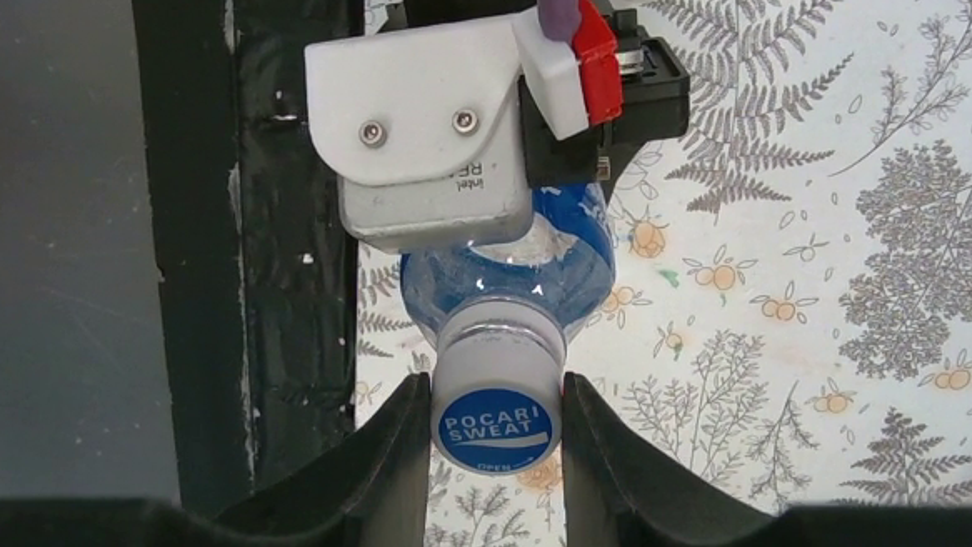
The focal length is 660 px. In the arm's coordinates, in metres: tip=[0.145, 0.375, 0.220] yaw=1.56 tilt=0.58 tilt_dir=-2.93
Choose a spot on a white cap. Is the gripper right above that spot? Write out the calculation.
White cap: pixel (496, 384)
Where the gripper would land: (499, 388)
Gap right in the image ≈ 0.002 m
Gap up in the image ≈ 0.007 m
Image right, in the arm's axes = (cos(yaw), sin(yaw)) = (cos(1.56), sin(1.56)) = (0.011, 1.000)
Image up, in the arm's axes = (-sin(yaw), cos(yaw)) = (-1.000, 0.011)
Move = gap right × image right + gap up × image up = 0.002 × (0.011, 1.000) + 0.007 × (-1.000, 0.011) = (-0.007, 0.002) m
New position = tip + move = (0.145, 0.375) + (-0.007, 0.002) = (0.138, 0.377) m
Distance to move = √((-0.007)² + 0.002²) = 0.007 m
Lined up (within 0.02 m)? 0.007 < 0.02, so yes
